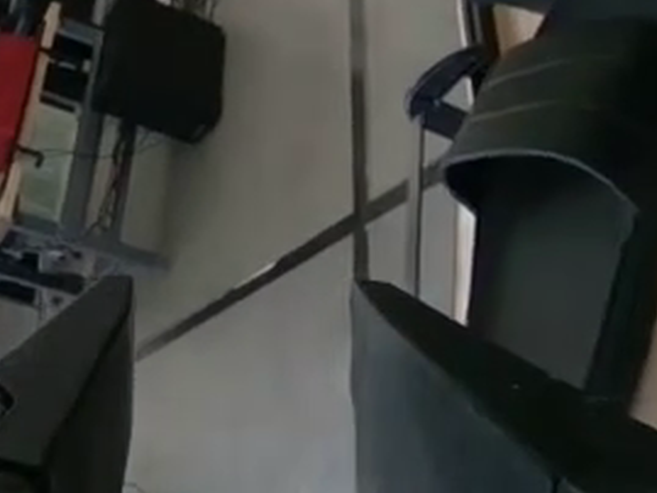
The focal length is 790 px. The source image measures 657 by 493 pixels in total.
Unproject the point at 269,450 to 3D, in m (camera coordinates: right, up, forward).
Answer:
(-0.203, -0.660, 2.643)

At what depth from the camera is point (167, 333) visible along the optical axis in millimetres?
3651

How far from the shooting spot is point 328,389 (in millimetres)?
2474

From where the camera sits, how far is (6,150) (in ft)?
11.002

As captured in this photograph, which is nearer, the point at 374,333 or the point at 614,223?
the point at 374,333

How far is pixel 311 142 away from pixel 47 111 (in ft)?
4.666

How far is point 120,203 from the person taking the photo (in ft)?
13.034

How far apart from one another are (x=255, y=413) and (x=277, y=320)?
12.93 inches

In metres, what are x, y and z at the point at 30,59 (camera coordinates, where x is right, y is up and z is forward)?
(-1.375, 0.861, 3.440)

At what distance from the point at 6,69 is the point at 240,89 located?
110.4 centimetres

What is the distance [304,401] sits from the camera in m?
2.559

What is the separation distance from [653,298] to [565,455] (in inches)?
12.78

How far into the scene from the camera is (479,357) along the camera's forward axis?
8.6cm

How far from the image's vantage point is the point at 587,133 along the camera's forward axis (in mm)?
354

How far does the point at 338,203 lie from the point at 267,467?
893 millimetres

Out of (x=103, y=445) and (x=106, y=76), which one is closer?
(x=103, y=445)

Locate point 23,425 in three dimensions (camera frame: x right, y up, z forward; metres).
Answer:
(-0.025, -0.015, 0.062)

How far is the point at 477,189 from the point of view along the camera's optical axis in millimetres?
448

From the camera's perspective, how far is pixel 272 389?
2752mm

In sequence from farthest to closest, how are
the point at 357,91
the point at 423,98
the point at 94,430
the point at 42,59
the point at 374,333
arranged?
the point at 42,59 → the point at 357,91 → the point at 423,98 → the point at 374,333 → the point at 94,430

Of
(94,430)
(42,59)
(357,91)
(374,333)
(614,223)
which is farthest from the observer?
(42,59)

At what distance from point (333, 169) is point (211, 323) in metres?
0.905

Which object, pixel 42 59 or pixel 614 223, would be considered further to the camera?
pixel 42 59
